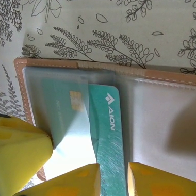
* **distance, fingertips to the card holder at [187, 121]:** 1.6 inches
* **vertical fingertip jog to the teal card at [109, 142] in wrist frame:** up by 0.2 inches
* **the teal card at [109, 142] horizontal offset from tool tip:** left by 0.1 inches
